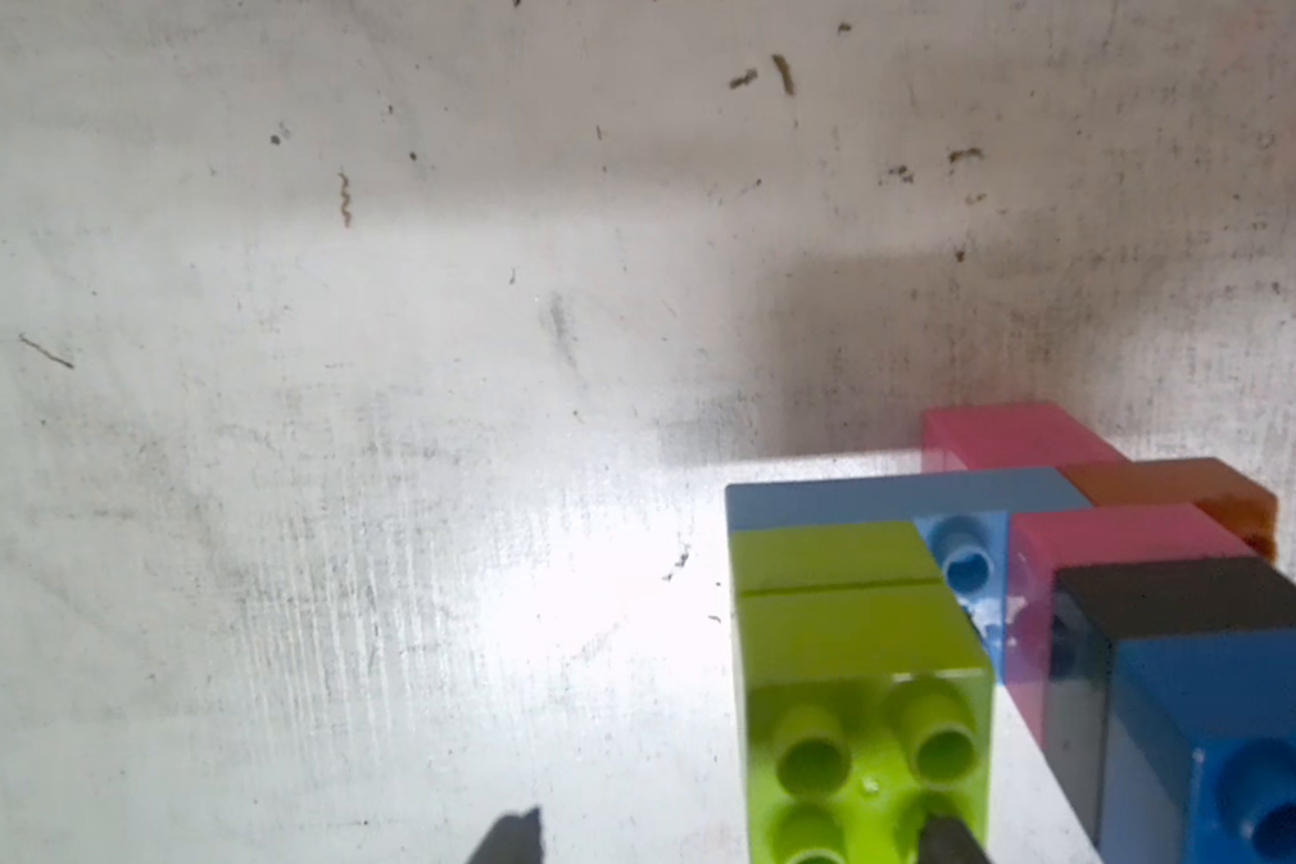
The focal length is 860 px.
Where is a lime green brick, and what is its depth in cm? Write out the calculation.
Position in the image: (859, 669)
Edge pixels: (746, 750), (988, 736)
Apparent size = sqrt((988 - 746)^2 + (750 - 736)^2) = 242 px
Physical size: about 3.1 cm
Depth = focal length * physical size / apparent size = 860 * 3.1 / 242 = 11.0 cm
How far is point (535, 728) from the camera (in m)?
0.216
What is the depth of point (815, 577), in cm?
13.1
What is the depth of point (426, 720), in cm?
21.4
